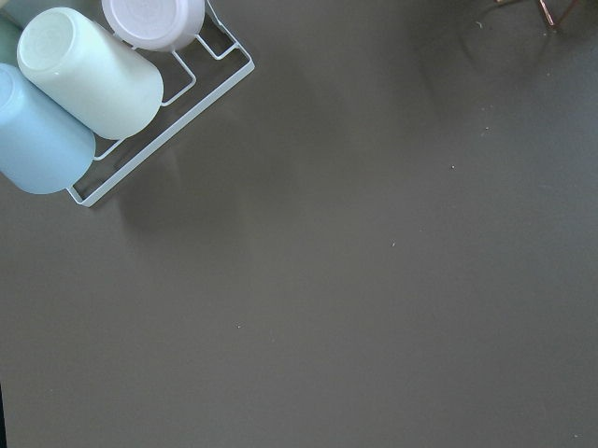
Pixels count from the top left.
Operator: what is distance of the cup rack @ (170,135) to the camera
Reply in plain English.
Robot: 44.6 cm from the camera.
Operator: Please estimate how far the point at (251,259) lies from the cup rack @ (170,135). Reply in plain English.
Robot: Just about 15.5 cm.
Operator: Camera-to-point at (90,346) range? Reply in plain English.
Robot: Roughly 42.6 cm.
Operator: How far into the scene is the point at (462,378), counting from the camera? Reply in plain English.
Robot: It's roughly 37.6 cm from the lens.
